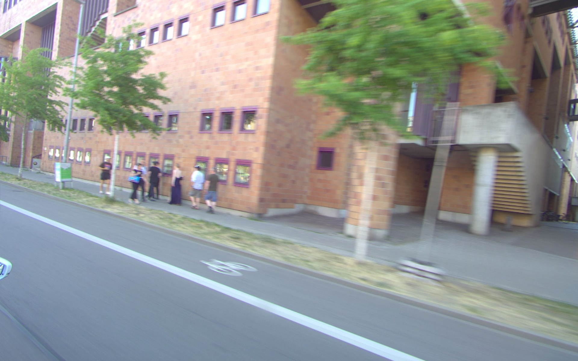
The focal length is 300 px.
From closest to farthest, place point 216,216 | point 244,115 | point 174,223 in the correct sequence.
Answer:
point 174,223 → point 216,216 → point 244,115

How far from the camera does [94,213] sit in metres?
9.73

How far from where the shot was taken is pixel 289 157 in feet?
41.0

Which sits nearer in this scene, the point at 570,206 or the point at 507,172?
the point at 507,172

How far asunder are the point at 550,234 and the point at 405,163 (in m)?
7.18

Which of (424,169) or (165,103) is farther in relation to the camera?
(424,169)

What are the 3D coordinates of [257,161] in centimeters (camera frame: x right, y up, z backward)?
(-124, 96, -1110)

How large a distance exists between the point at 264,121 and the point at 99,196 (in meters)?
8.29

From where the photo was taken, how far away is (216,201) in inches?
455

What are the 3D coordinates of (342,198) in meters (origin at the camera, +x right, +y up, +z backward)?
(2.28, -0.40, -13.10)

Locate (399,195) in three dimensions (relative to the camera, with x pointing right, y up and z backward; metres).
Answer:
(6.13, -0.36, -16.68)

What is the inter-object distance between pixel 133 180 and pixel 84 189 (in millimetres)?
6089

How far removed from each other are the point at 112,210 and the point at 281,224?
5787 millimetres

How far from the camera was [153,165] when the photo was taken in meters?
13.3

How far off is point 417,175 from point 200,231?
14.2m

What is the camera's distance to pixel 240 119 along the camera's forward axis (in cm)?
1168

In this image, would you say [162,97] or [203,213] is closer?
[203,213]

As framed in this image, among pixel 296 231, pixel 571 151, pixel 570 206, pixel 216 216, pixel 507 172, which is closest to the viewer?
pixel 296 231

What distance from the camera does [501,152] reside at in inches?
489

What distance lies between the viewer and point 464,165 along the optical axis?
14.8 m

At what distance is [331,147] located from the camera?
1343cm

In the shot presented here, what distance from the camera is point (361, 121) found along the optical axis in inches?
229

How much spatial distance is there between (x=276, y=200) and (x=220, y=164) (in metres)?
2.71
